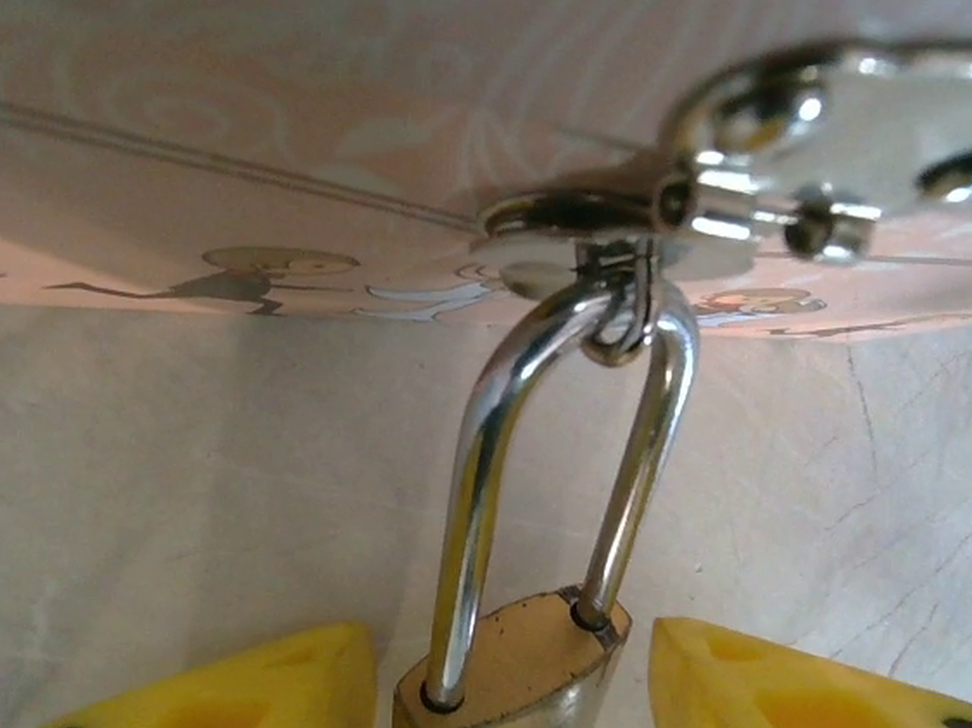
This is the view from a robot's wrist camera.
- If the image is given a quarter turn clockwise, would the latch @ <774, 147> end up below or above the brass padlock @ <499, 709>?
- Below
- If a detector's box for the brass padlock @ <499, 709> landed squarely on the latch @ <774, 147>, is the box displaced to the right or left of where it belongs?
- Right
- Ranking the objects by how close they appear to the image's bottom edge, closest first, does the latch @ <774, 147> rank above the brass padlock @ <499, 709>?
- No
